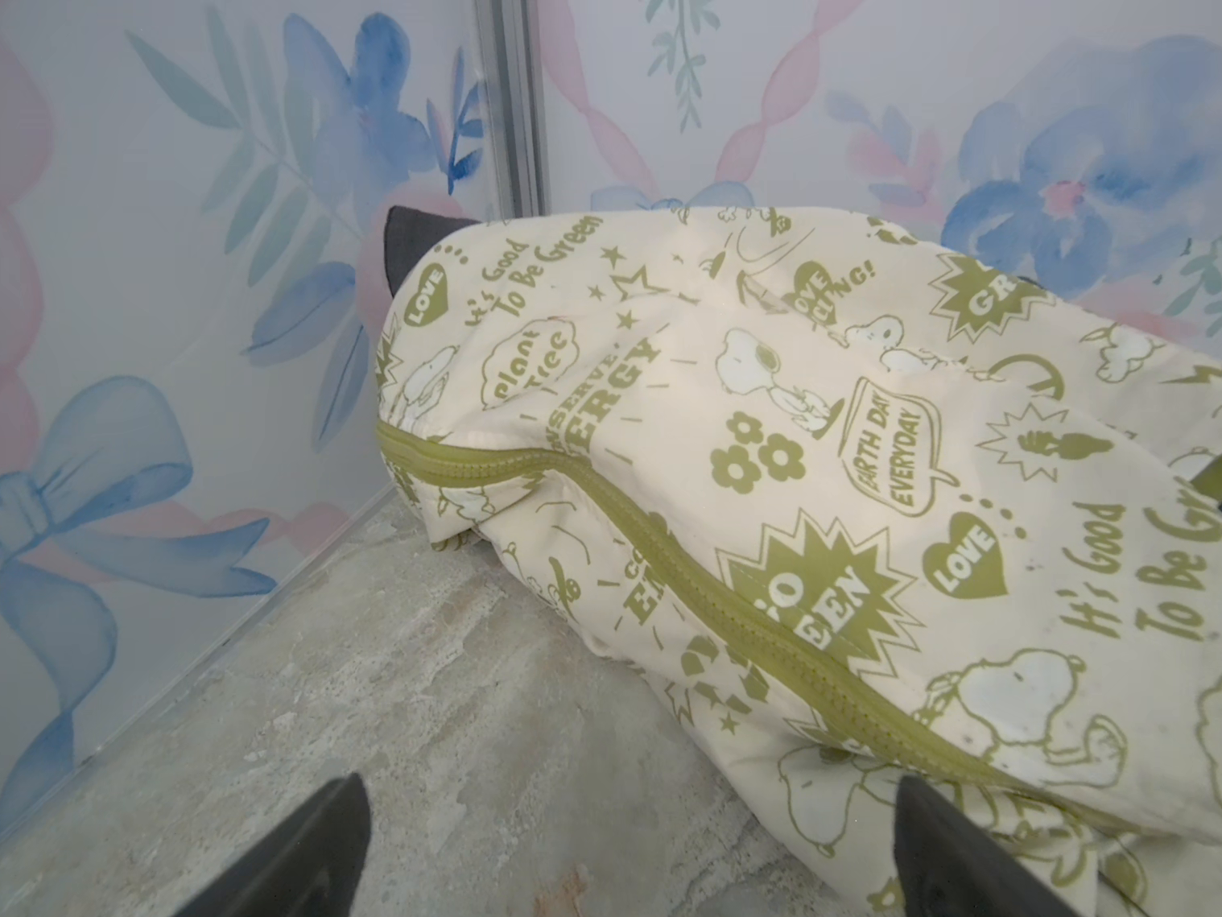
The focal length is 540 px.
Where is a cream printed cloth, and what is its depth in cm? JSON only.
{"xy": [844, 481], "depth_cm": 18.3}
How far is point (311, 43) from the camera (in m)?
0.291
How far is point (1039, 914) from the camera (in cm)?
6.3
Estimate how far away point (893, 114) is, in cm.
35.9
